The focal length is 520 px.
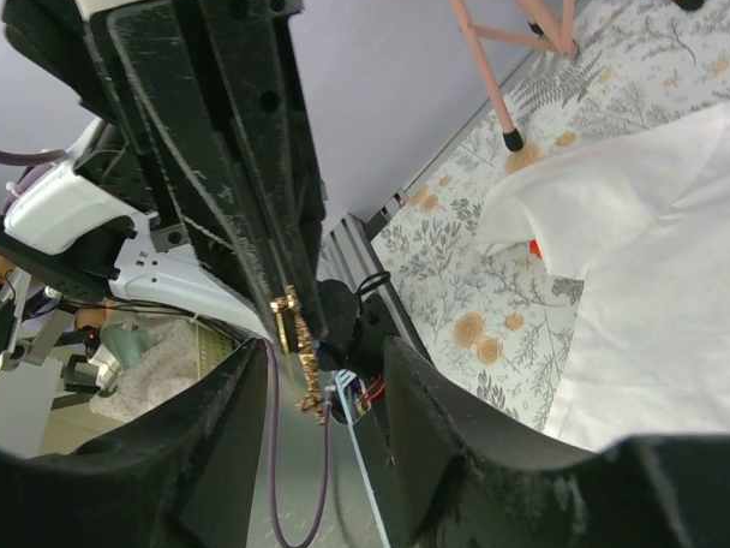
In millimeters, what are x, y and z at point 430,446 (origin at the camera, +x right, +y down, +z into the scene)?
(9, 25, 77)

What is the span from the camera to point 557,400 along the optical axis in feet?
1.48

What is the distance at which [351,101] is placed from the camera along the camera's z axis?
0.77 meters

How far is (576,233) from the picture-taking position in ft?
1.56

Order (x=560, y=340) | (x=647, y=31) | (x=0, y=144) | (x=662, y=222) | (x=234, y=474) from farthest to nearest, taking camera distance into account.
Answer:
(x=0, y=144) > (x=647, y=31) > (x=560, y=340) > (x=662, y=222) > (x=234, y=474)

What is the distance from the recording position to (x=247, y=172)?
0.569 ft

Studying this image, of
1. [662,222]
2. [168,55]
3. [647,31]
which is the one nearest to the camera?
[168,55]

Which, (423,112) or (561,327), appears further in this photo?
(423,112)

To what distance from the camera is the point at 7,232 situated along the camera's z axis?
0.43 meters

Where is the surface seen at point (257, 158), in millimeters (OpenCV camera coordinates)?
(-36, -39, 172)

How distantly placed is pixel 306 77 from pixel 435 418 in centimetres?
72.0

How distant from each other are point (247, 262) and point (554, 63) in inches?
24.90

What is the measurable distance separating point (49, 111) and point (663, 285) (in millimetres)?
727

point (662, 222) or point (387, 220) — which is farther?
point (387, 220)

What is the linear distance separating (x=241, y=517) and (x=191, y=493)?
4.1 centimetres

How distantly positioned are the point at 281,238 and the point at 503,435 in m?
0.11

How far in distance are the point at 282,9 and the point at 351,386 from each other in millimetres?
545

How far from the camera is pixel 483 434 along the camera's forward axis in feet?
0.25

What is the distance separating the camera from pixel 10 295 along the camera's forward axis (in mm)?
739

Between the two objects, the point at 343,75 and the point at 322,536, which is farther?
the point at 343,75

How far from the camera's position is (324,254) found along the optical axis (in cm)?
87.3

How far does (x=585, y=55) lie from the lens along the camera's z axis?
0.64m

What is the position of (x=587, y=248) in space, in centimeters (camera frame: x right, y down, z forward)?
(19.5, -2.3, 47.1)
